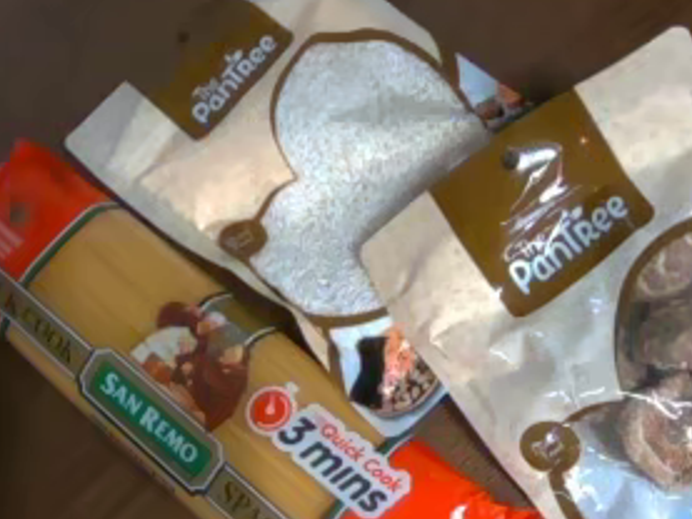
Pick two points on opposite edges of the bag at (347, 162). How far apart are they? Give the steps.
Physical span: about 14.1 cm
Endpoints: (243, 279), (447, 52)
Span in the image = sqrt((447 - 243)^2 + (279 - 52)^2) = 305 px
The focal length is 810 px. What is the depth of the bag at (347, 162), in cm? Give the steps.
Distance = focal length * physical span / span in the image = 810 * 14.1 / 305 = 37.4 cm
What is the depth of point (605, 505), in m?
0.323
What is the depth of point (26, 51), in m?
0.436
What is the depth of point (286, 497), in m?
0.324
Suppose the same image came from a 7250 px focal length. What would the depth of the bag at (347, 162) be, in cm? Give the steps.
Distance = focal length * physical span / span in the image = 7250 * 14.1 / 305 = 335.2 cm
